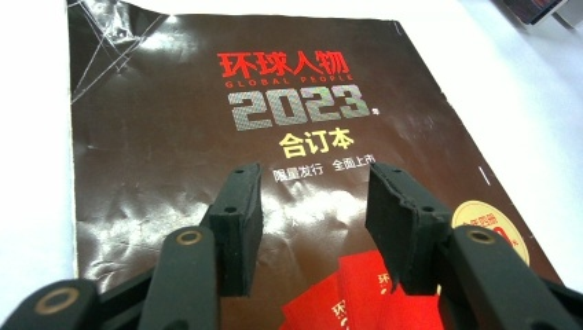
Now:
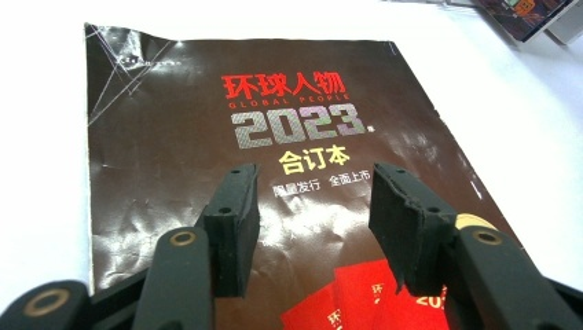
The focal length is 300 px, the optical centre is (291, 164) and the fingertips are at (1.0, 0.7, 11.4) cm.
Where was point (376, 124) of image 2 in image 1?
[381, 106]
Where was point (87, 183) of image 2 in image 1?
[70, 165]
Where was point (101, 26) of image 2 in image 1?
out of view
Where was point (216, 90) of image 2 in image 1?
[212, 67]
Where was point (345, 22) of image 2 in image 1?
[348, 0]
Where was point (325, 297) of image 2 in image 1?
[329, 288]
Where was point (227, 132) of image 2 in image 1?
[224, 113]
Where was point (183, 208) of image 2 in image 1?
[176, 193]
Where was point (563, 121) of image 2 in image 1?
[571, 106]
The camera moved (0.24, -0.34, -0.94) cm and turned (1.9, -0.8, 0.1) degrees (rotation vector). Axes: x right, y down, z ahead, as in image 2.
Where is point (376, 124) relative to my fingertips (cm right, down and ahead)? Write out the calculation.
Same point in image 1: (381, 106)
Lens distortion: small
Without the rotation = (381, 106) rotated by (-1.9, 0.8, -0.1) degrees = (385, 116)
Disparity in x = 385 − 376 = 9 px, too small to triangulate
Depth ≈ 18.3 cm
Right of the camera = (x − centre x) × depth / focal length = (376 − 291) × 18.3 / 300 = 5.2 cm
Down from the camera = (y − centre y) × depth / focal length = (124 − 164) × 18.3 / 300 = -2.4 cm
Offset = (right, down, depth) − fingertips = (5.2, -2.4, 18.3) − (1.0, 0.7, 11.4) = (4.2, -3.1, 6.9) cm
If I closed now, would that point be between the fingertips? no
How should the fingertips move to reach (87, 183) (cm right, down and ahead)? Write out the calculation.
Same point in image 1: (70, 165)
Lens distortion: small
Without the rotation = (70, 165) rotated by (-1.9, 0.8, -0.1) degrees = (76, 175)
Disparity in x = 76 − 87 = -11 px
Pixels from centre = 76 − 291 = -215 px
Depth = (focal length × move right − pixels from centre × move ahead) / disparity = (300 × 0.24 − (-215) × (-0.94)) / (-11) = (72 − 202.1) / (-11) = -130.1 / (-11) = 11.8 cm
Right of the camera = (x − centre x) × depth / focal length = (87 − 291) × 11.8 / 300 = -8.0 cm
Down from the camera = (y − centre y) × depth / focal length = (183 − 164) × 11.8 / 300 = 0.7 cm
Offset = (right, down, depth) − fingertips = (-8.0, 0.7, 11.8) − (1.0, 0.7, 11.4) = (-9.0, 0.0, 0.4) cm
If I closed now, would that point be between the fingertips? no
